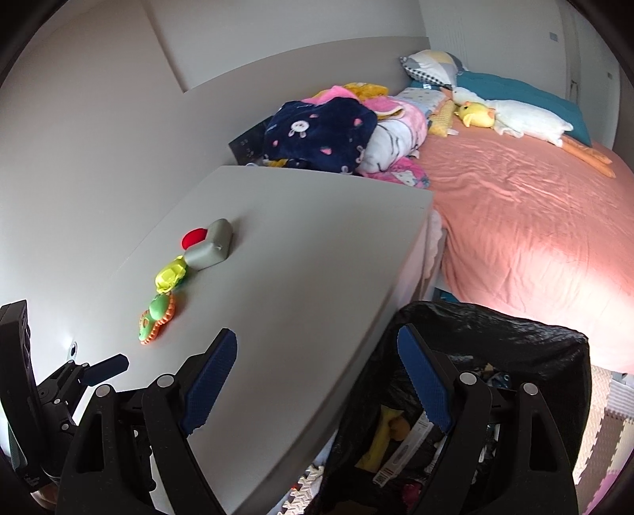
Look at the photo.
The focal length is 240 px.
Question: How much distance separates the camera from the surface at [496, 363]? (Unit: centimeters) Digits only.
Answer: 30.4

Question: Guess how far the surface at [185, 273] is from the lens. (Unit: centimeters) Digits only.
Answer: 30.3

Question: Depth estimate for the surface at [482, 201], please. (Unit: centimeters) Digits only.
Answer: 60.2

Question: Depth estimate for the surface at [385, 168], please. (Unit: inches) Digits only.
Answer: 24.2

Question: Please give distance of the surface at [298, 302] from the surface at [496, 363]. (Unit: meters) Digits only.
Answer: 0.352

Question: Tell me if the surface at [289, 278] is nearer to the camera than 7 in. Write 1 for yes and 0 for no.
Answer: 0

